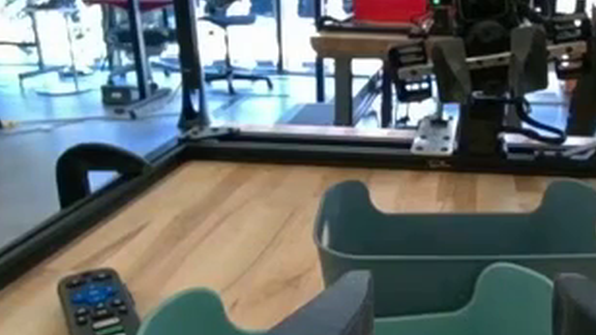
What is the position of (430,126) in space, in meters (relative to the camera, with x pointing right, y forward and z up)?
(0.187, 0.867, 0.057)

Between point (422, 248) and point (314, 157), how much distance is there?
347 millimetres

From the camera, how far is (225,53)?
372.4cm

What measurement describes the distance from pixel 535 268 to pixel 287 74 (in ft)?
11.23

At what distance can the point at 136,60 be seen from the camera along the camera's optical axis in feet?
11.91

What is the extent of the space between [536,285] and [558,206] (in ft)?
0.49

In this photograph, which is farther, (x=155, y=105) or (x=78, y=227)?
(x=155, y=105)

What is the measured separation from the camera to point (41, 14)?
13.238ft

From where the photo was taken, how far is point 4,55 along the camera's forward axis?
4.21 meters

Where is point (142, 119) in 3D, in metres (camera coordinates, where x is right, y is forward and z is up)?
(-0.805, 3.562, 0.253)

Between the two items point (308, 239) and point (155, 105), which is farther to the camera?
point (155, 105)

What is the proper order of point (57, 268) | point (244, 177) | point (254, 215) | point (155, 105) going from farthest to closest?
point (155, 105), point (244, 177), point (254, 215), point (57, 268)

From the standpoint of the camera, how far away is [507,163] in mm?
747

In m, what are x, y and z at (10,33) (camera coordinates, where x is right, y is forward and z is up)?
(-1.674, 4.125, 0.788)

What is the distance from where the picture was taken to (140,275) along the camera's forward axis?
1.858 feet

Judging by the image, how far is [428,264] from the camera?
369 mm

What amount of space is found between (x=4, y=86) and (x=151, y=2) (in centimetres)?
130.7

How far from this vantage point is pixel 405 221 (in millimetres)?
485

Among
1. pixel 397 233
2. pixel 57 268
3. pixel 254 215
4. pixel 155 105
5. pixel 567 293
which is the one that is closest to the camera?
pixel 567 293

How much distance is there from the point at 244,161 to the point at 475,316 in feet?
1.64

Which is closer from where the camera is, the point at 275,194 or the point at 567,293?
the point at 567,293

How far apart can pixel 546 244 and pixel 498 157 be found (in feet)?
0.99

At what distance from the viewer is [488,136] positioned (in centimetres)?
74.7
